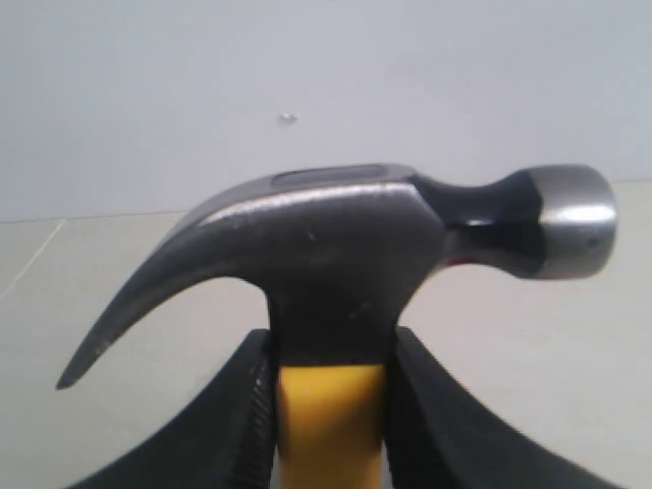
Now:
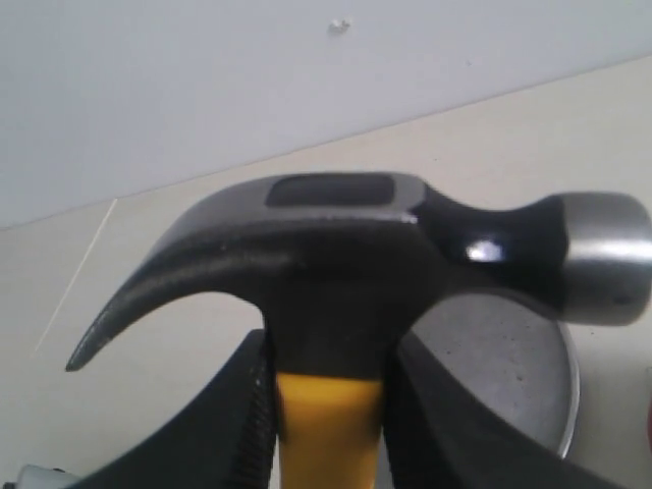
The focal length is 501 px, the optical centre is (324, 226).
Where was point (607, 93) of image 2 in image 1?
hidden
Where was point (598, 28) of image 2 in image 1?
[509, 158]
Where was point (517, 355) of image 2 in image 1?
hidden
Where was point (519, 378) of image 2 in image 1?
hidden
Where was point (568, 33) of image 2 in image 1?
[485, 157]
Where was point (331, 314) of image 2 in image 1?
moved
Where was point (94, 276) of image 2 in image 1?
[38, 295]
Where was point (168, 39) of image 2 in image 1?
[144, 97]
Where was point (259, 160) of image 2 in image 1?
hidden
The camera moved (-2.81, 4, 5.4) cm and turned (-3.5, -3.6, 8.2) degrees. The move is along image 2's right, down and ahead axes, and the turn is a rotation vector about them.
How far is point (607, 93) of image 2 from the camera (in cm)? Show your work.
Match in image 1: hidden, so can't triangulate
Depth: about 42.0 cm
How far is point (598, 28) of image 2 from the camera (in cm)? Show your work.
Match in image 1: (509, 158)
Lens distortion: small
Without the rotation = (509, 158) rotated by (3.5, 3.6, -8.2) degrees = (534, 95)
Parallax in y = 95 - 28 = 67 px
Pixels from centre = 95 - 226 = -131 px
Depth = (focal length * move down - pixels from centre * move ahead) / parallax = (501 * 4 - (-131) * 5.4) / 67 = (2004 - (-707.4)) / 67 = 2711.4 / 67 = 40.5 cm
